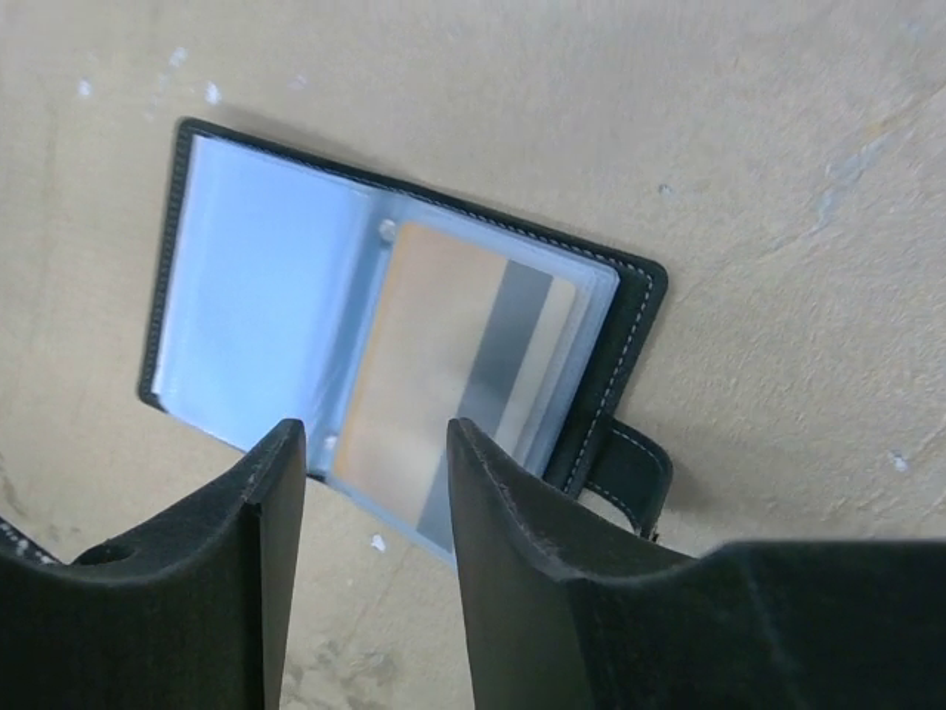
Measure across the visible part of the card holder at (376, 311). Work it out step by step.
Physical size ≈ 16.4 cm
Edge pixels: (156, 280), (645, 438)
Size in pixels = √((645 - 156)² + (438 - 280)²) = 514 px
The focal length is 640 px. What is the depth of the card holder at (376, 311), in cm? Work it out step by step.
Depth = focal length · physical size / size in pixels = 640 · 16.4 / 514 = 20.4 cm
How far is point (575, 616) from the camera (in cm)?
5.0
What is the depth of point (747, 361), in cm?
15.2
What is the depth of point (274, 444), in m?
0.125
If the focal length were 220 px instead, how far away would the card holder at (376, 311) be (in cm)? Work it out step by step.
Depth = focal length · physical size / size in pixels = 220 · 16.4 / 514 = 7.0 cm
